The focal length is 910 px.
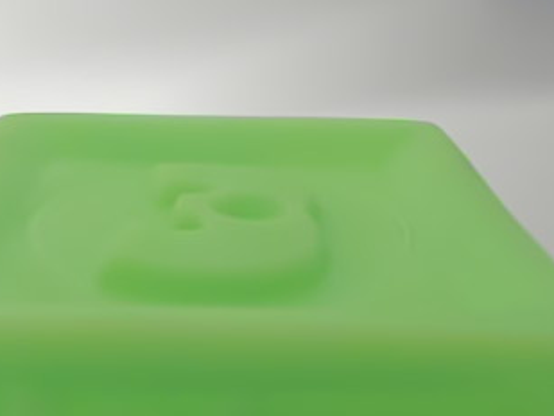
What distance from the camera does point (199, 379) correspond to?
0.241 ft

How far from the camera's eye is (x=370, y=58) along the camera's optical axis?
234 millimetres

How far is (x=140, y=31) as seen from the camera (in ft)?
0.75

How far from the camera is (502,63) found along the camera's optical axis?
0.773ft

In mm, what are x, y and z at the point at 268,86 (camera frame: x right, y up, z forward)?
(-2, 32, 235)

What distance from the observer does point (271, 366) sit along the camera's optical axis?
0.07 meters

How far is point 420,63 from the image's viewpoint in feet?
0.77

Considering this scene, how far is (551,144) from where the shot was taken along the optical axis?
0.799ft

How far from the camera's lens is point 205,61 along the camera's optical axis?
23.2 centimetres

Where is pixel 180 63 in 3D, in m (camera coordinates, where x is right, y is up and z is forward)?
(-0.025, 0.037, 0.232)

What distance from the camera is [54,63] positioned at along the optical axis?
0.23 metres
